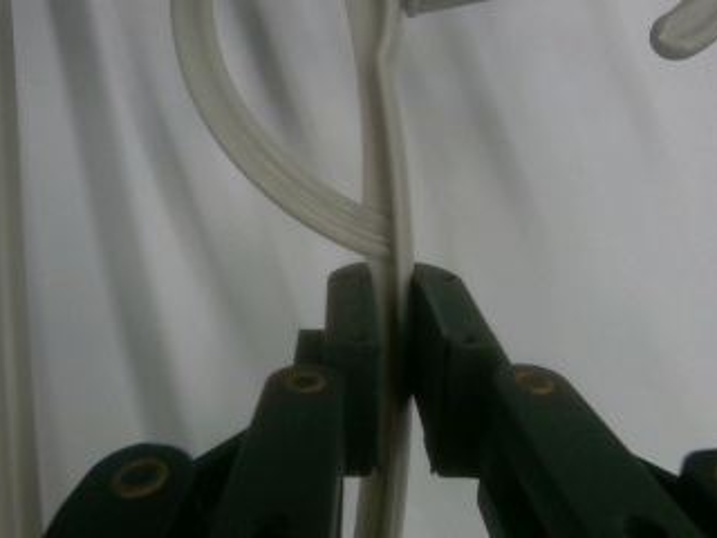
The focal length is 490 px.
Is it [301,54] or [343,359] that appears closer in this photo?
[343,359]

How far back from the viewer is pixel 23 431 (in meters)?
0.13

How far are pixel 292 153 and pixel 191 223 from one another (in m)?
0.04

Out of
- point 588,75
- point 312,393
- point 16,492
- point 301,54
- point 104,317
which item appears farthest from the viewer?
point 588,75

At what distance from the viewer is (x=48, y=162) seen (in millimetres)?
144

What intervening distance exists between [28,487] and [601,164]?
218mm

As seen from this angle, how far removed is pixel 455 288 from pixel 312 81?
0.11 m

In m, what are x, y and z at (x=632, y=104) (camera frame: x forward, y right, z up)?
(0.201, 0.112, 0.067)

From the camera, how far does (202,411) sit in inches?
5.79

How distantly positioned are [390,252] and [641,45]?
0.18m

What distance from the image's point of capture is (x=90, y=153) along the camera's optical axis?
0.15 metres

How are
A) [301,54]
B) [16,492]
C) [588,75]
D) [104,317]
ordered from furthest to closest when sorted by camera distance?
[588,75] → [301,54] → [104,317] → [16,492]

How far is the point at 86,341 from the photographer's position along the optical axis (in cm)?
14.1

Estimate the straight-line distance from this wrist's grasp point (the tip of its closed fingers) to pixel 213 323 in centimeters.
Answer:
6.4

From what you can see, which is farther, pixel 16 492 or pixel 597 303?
pixel 597 303

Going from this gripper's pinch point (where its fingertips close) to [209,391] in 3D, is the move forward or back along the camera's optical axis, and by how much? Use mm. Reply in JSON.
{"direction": "forward", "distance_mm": 36}

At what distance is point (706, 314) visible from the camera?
0.20 m

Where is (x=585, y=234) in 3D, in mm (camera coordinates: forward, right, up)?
(188, 87, 13)

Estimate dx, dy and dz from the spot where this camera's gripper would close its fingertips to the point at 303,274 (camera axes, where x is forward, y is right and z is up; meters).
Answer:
(0.047, -0.024, 0.005)

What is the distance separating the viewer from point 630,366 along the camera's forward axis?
0.614 feet

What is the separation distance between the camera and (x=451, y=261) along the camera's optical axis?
173 millimetres

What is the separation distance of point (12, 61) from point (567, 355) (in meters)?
0.21

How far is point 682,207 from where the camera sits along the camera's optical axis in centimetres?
20.1

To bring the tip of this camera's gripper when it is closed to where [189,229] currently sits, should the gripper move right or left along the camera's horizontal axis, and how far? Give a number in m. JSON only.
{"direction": "left", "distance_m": 0.059}

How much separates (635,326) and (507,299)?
0.181 ft

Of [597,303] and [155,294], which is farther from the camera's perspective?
[597,303]

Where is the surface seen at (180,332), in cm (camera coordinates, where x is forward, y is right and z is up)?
(14.8, -5.5, -2.0)
